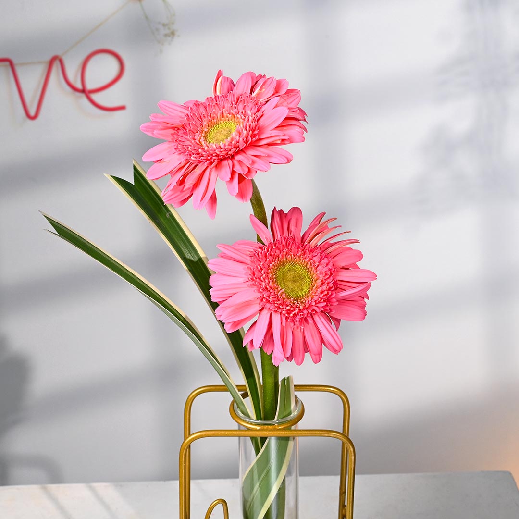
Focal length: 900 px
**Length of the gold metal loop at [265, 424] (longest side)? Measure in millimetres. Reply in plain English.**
That's around 44 millimeters.

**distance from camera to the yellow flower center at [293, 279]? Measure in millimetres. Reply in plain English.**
Depth: 528 millimeters.

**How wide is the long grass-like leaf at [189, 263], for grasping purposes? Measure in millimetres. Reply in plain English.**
Maybe 15 millimeters.

